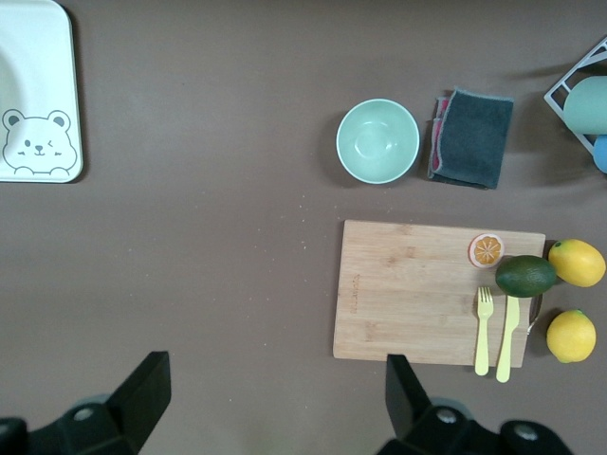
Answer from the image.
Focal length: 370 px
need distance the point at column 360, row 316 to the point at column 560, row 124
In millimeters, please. 439 millimetres.
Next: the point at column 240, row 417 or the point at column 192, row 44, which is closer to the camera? The point at column 192, row 44.
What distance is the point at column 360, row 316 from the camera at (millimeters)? 611 millimetres.
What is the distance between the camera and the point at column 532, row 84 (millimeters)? 562 millimetres.
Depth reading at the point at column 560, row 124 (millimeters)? 573 millimetres.
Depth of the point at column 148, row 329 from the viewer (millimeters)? 629 millimetres.
